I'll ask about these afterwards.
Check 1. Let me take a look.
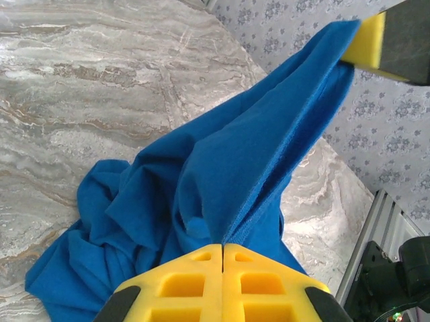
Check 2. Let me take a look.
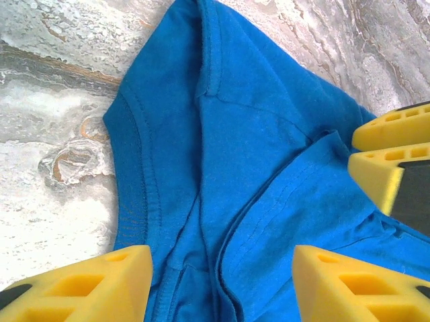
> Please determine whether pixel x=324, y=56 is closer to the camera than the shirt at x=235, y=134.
nope
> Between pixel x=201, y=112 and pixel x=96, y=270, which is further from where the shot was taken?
The farther one is pixel x=201, y=112.
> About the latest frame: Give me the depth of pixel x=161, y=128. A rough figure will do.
0.16 m from the camera.
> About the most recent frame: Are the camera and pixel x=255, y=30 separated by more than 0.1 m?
yep
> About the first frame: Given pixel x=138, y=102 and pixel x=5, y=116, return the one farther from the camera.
Farther: pixel x=138, y=102
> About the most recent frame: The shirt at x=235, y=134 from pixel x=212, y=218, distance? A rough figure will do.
Best guess: 0.06 m.
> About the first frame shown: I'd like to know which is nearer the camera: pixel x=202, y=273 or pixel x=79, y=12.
I'd say pixel x=202, y=273.
